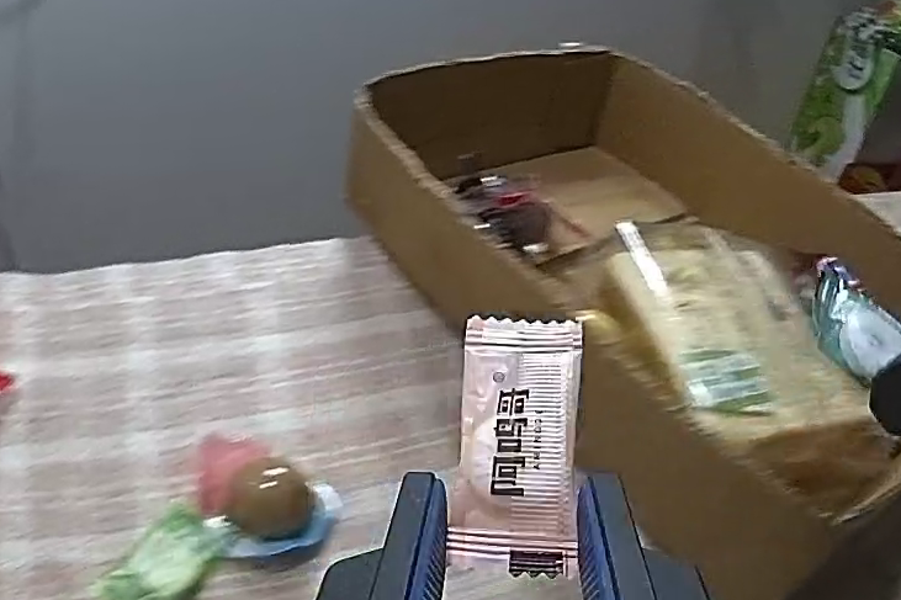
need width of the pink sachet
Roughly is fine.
2 cm
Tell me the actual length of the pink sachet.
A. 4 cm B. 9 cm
A.
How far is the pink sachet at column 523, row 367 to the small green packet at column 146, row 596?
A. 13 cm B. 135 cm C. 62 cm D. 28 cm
A.
